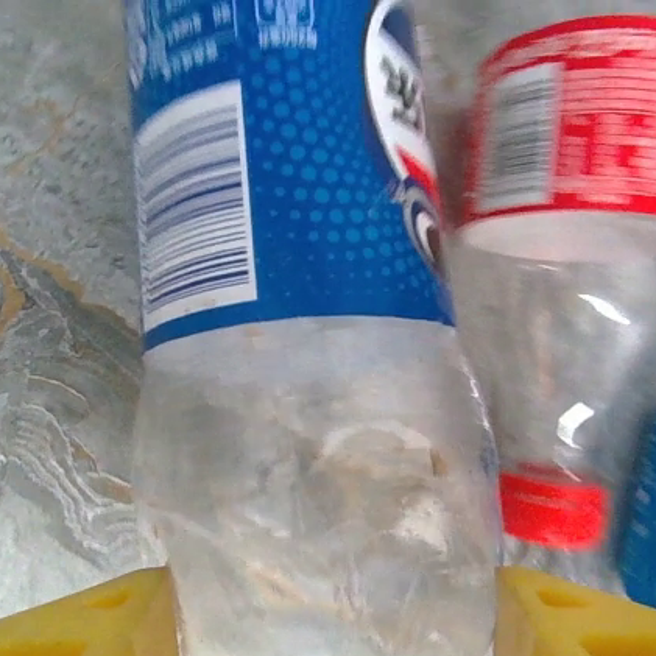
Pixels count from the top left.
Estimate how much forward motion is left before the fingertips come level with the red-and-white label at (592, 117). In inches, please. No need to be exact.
3
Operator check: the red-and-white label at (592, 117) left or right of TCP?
right
